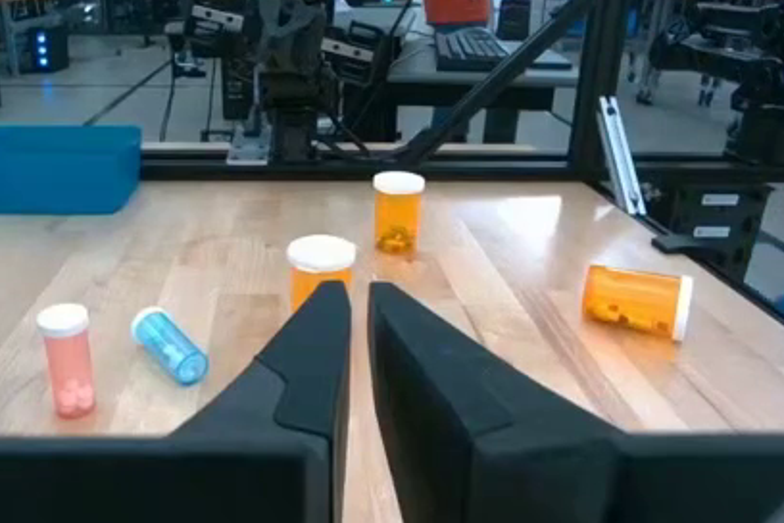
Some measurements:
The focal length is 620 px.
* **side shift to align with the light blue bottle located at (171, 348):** 93 mm left
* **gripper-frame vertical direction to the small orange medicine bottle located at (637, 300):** down
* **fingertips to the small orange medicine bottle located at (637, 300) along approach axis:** 294 mm
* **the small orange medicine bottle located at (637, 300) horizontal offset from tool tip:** 226 mm right
